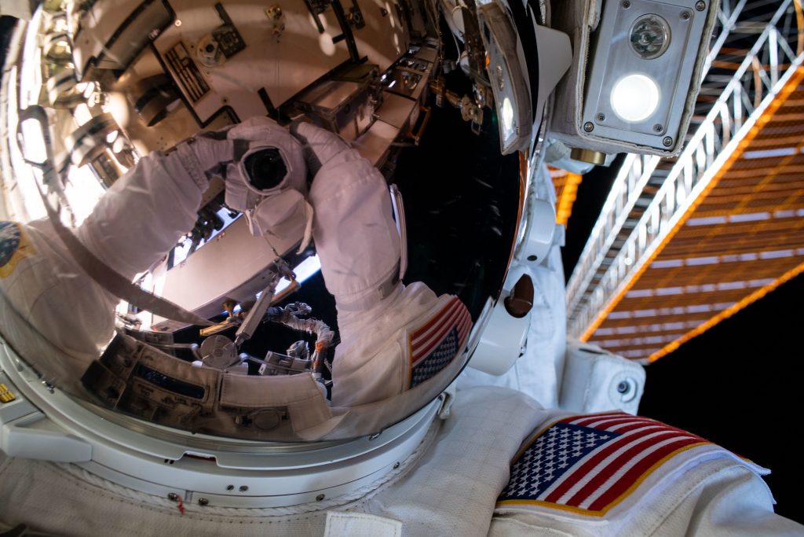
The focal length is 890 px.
Input: Looking at the picture, what's the actual width of the lamp lens at x=634, y=97?
Output: 4.2 cm
Input: In this picture, how far from the camera is the lamp lens at x=634, y=97?
Output: 72.9 cm
